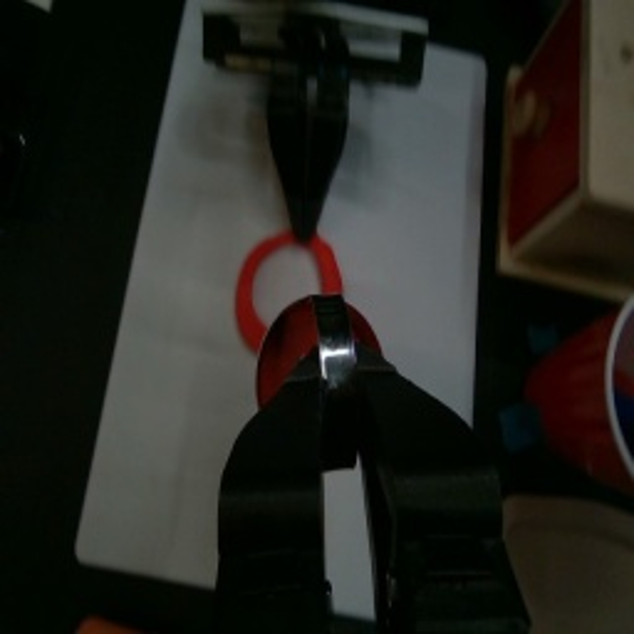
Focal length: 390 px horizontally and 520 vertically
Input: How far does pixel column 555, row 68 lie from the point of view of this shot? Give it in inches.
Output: 10.4 in
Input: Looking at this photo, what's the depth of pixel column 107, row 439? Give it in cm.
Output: 26.3 cm
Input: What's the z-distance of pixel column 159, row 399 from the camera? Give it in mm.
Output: 269 mm
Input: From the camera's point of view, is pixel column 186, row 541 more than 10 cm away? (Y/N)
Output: Y
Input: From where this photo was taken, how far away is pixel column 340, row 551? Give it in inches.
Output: 10.4 in
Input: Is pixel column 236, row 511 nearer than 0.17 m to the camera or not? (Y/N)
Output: Y
